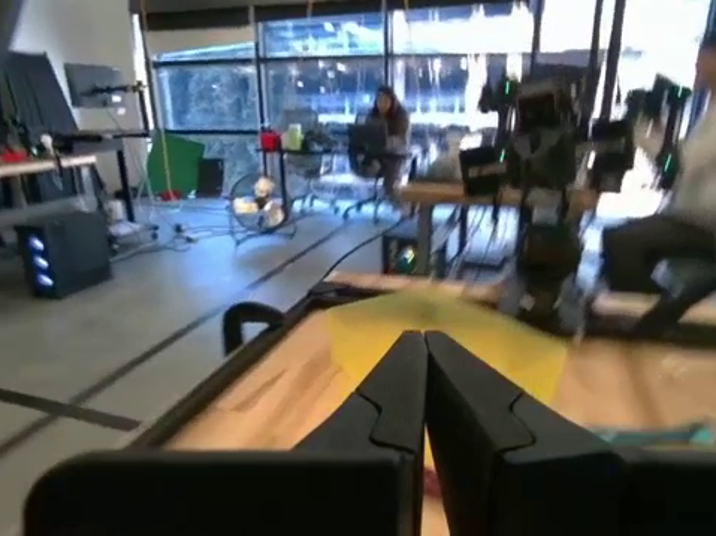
the depth at the point at (531,436)? I'd estimate 6 centimeters.
I'm trying to figure out if the point at (3,157) or the point at (180,32) is closer to the camera. Which? That would be the point at (3,157).
The point at (30,102) is less than 200 centimeters from camera, true? no
I want the one farther from the camera, the point at (233,145) or the point at (35,396). The more distant is the point at (233,145).
